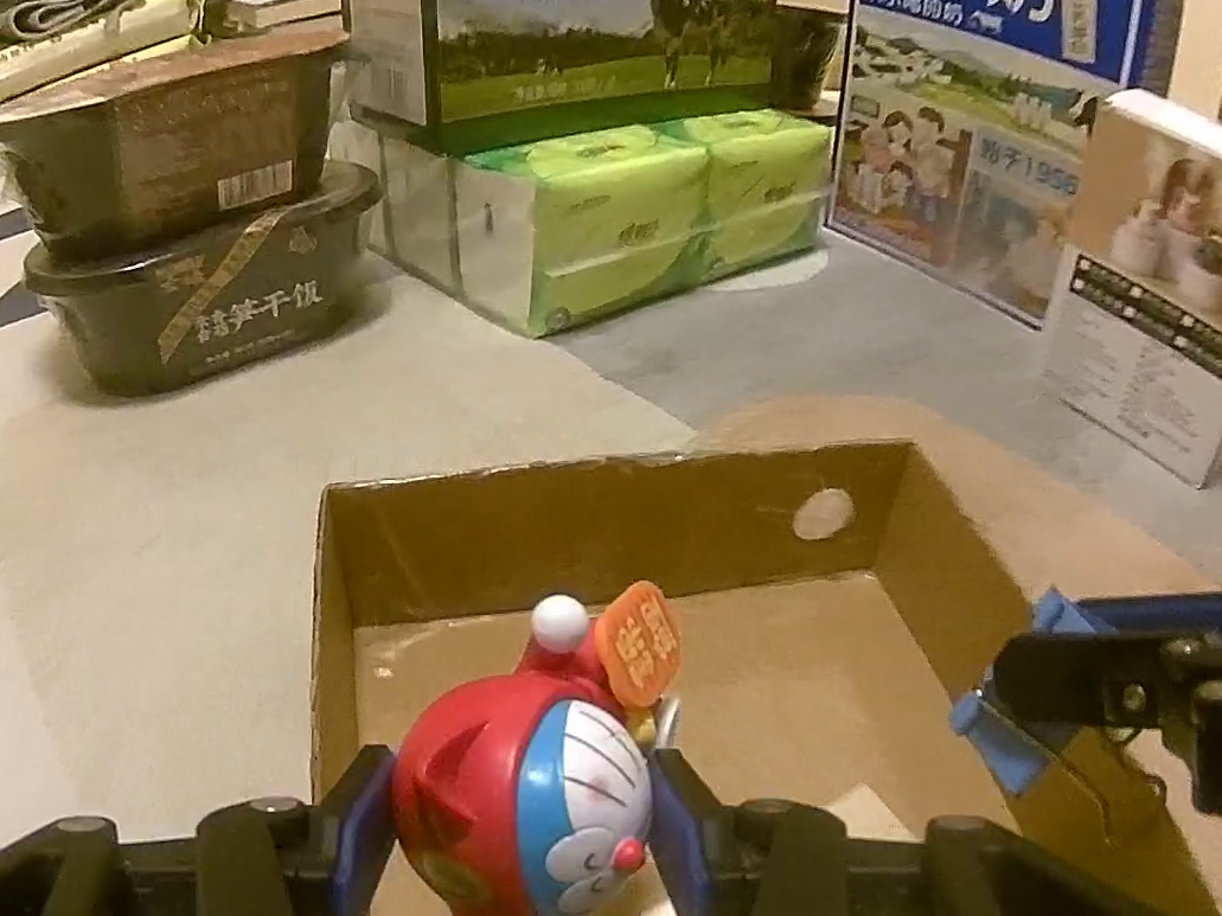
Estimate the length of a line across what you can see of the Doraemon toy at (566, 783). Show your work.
Physical size ≈ 4.1 cm
Opposite edges: (470, 682), (641, 863)
Size in pixels = sqrt((641 - 470)^2 + (863 - 682)^2) = 249 px
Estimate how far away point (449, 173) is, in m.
0.466
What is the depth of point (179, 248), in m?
0.402
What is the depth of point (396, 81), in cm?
45.1
